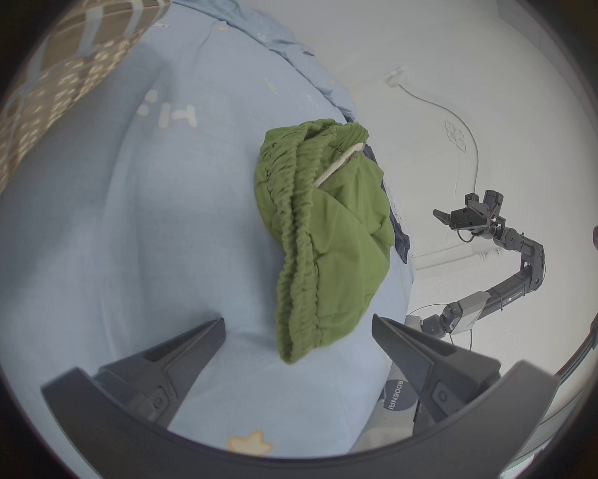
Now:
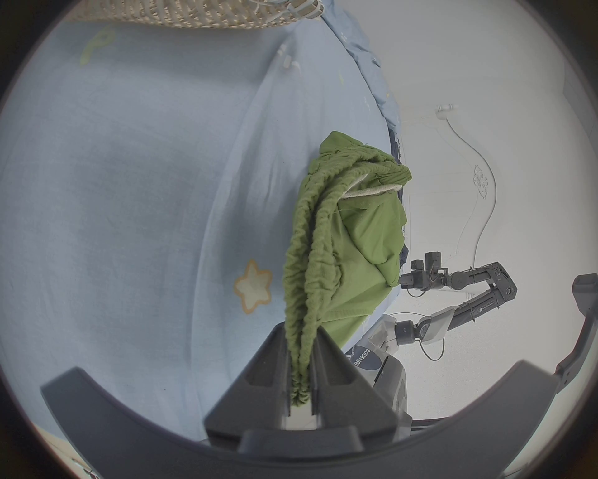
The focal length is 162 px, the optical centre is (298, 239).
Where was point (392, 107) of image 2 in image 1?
[341, 93]
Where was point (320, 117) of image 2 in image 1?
[243, 166]
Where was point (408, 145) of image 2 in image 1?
[369, 124]
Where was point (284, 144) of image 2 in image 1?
[188, 274]
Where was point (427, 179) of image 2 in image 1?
[401, 153]
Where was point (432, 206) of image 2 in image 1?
[416, 179]
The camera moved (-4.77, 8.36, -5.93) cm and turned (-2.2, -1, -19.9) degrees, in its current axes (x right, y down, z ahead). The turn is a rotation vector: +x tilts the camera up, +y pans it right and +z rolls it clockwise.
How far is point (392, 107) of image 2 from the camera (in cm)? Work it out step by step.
Same point in image 1: (341, 93)
Lens distortion: too large to triangulate
Estimated depth ≈ 61.7 cm
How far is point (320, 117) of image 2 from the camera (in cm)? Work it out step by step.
Same point in image 1: (243, 166)
Lens distortion: too large to triangulate
Estimated depth ≈ 18.3 cm
